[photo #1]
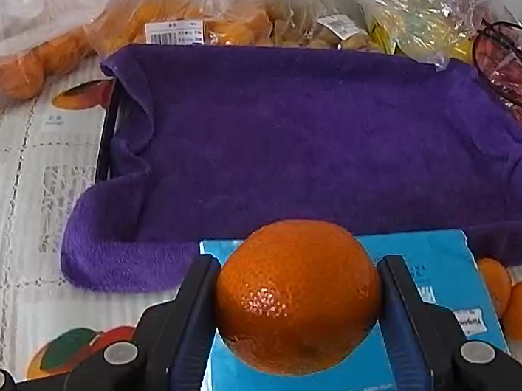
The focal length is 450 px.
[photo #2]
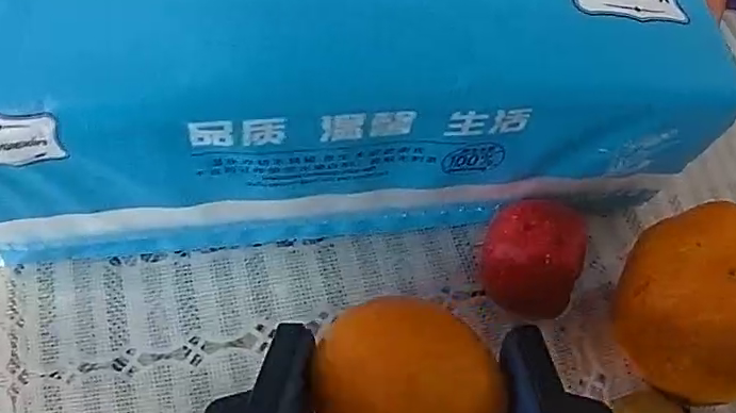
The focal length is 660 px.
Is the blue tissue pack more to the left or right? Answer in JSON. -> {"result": "left"}
